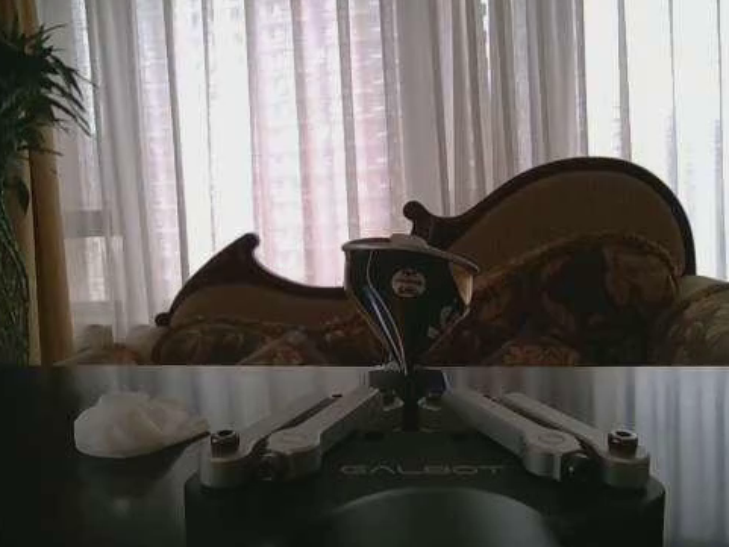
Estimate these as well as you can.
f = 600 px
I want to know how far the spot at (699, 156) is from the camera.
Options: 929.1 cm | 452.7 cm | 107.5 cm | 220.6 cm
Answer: 220.6 cm
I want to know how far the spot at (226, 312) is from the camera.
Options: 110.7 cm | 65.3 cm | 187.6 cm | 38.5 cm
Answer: 187.6 cm
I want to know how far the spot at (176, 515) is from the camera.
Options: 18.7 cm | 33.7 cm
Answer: 33.7 cm
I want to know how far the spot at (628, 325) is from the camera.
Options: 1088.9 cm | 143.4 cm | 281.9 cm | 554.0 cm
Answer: 143.4 cm
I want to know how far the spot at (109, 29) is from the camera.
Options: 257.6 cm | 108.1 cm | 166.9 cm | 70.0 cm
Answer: 257.6 cm
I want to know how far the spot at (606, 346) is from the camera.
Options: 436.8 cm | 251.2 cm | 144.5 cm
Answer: 144.5 cm
